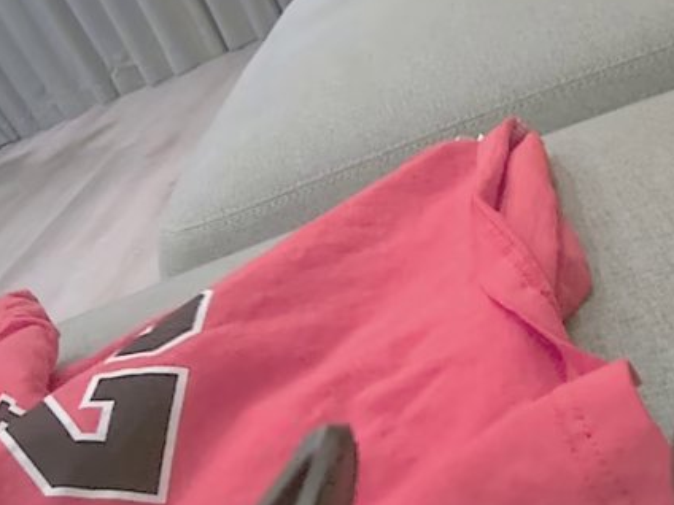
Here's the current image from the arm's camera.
Operator: Give me the depth of the spot at column 333, row 16. Measure in centimeters.
Robot: 103.9
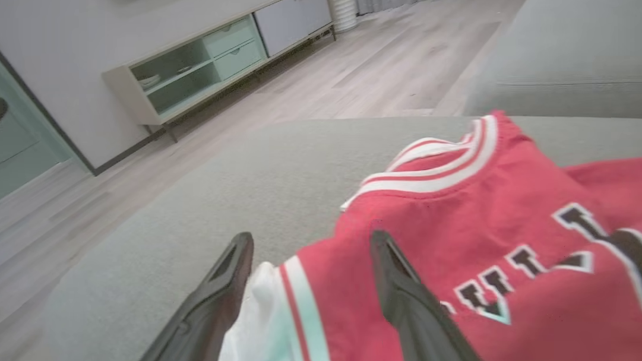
Operator: Give me the depth of the spot at column 559, row 123. Measure in centimeters.
Robot: 30.6
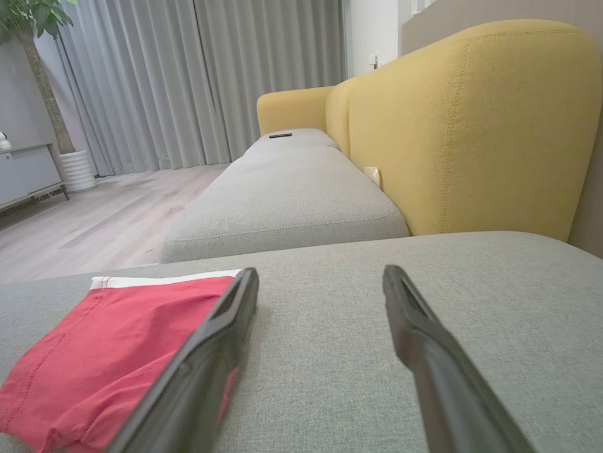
Operator: Give me the depth of the spot at column 102, row 182. Measure in centimeters.
Robot: 348.0
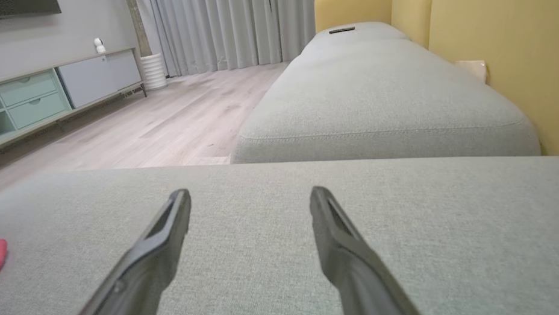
Operator: Give me the depth of the spot at column 115, row 248. Measure in centimeters.
Robot: 25.6
